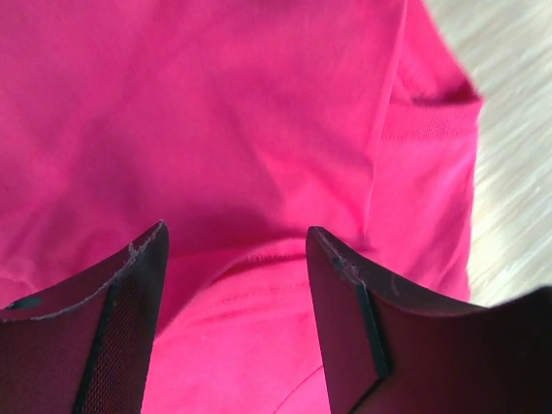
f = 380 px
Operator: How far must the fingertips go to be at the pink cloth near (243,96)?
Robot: approx. 56 millimetres
